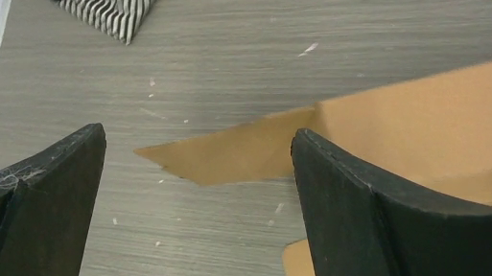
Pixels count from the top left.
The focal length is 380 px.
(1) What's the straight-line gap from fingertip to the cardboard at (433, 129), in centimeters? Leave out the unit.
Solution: 13.1
